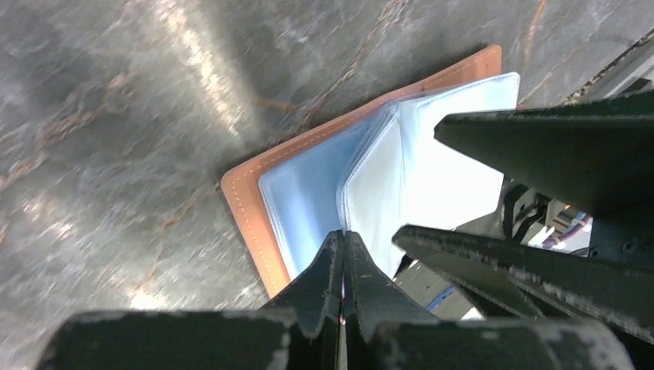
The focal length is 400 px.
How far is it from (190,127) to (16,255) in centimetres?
6.4

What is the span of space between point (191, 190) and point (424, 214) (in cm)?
12.2

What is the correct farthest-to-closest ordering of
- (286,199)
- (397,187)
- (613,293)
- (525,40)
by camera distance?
(525,40)
(397,187)
(286,199)
(613,293)

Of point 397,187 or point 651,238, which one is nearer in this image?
point 651,238

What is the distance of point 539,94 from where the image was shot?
25.7cm

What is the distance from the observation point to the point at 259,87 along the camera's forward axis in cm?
14.4

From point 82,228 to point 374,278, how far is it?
97 millimetres

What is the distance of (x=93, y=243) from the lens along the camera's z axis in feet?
0.443

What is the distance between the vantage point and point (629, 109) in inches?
4.68

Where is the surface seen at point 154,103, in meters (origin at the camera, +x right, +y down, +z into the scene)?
(-0.054, -0.025, 0.127)

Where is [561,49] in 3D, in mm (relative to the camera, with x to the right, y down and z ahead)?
(152, -88, 248)

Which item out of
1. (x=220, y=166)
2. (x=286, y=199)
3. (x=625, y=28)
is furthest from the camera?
(x=625, y=28)

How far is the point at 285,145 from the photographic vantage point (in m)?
0.160

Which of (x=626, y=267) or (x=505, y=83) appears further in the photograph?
(x=505, y=83)

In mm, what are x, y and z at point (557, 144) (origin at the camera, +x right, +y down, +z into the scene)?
(81, -14, 134)

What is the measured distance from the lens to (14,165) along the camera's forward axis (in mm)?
114

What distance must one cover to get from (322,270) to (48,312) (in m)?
0.101

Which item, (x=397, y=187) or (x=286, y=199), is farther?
(x=397, y=187)

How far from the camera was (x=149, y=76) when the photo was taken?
0.403 ft

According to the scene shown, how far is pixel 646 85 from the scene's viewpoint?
0.339 metres

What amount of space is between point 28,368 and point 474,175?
0.215 metres

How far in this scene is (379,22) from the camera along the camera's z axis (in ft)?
0.527

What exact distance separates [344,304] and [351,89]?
10.6cm
